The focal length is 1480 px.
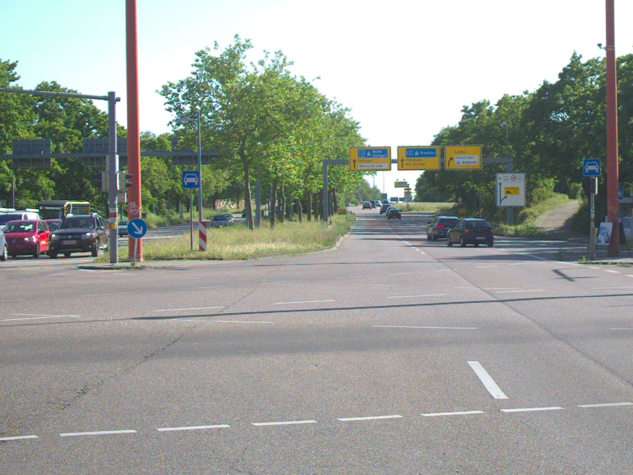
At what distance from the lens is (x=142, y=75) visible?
4810 cm

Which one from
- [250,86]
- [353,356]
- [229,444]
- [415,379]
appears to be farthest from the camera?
[250,86]

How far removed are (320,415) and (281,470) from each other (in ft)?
8.04

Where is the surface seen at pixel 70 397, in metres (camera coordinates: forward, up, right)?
(12.69, -1.36, -2.10)

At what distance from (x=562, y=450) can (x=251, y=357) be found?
644 centimetres

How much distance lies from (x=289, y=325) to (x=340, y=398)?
25.5ft

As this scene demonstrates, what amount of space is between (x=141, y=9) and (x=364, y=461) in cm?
3985

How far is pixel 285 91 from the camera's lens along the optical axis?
7986 centimetres

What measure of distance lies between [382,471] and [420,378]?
4.99 m

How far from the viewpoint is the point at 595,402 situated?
12.5m

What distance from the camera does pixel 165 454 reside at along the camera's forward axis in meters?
9.74

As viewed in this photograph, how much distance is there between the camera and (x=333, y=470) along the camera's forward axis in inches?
365

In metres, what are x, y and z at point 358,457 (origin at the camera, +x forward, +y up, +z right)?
(9.67, -1.43, 0.27)

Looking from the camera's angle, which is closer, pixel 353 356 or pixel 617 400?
pixel 617 400

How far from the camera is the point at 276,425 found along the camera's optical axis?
11.1 metres

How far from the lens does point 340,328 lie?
19.9 metres

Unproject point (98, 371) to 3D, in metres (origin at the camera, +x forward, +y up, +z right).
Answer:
(14.68, -1.32, -2.15)

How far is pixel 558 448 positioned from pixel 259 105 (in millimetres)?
70602

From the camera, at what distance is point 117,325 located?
66.6 ft

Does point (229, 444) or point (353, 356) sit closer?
point (229, 444)

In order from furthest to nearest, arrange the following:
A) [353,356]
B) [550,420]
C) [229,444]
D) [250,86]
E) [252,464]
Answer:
[250,86] > [353,356] > [550,420] > [229,444] > [252,464]

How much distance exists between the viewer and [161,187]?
43623 millimetres

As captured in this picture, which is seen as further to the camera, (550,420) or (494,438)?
(550,420)
